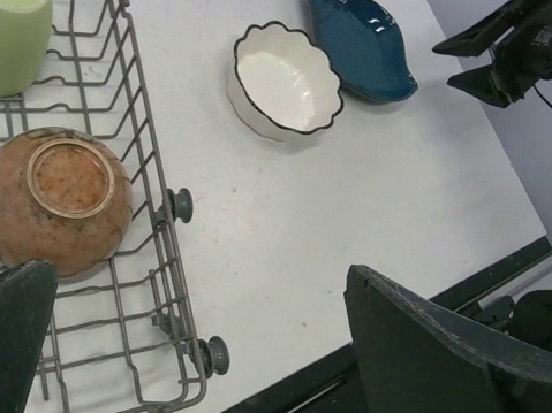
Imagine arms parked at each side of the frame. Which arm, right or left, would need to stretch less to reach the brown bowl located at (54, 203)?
Left.
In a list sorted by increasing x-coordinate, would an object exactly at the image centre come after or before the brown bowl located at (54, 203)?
After.
